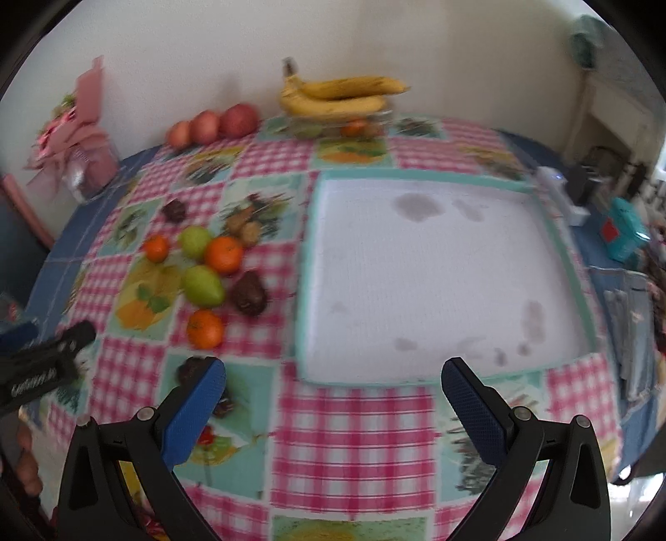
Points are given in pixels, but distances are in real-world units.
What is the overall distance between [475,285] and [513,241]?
9.5 centimetres

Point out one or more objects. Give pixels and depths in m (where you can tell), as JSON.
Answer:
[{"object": "dark brown fruit", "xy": [249, 294], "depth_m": 0.209}, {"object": "tray", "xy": [554, 233]}]

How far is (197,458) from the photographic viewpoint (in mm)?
157

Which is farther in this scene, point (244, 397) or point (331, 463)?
point (244, 397)

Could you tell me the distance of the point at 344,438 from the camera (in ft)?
0.549

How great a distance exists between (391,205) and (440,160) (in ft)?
0.462

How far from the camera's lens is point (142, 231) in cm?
31.0

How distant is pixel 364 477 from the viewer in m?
0.149

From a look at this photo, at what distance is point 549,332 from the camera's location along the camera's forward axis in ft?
0.617

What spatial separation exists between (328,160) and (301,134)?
3.75 inches

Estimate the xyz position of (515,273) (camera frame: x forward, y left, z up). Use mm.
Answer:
(225, -198, 13)

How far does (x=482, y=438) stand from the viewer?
6.3 centimetres

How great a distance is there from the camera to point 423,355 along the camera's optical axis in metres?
0.196

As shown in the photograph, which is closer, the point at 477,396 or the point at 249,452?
the point at 477,396

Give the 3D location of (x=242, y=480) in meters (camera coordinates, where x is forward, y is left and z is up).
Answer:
(0.149, 0.070, -0.153)

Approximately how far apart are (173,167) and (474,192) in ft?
1.713

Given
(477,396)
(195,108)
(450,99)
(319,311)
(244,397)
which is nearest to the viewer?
(477,396)

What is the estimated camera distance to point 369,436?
167 millimetres
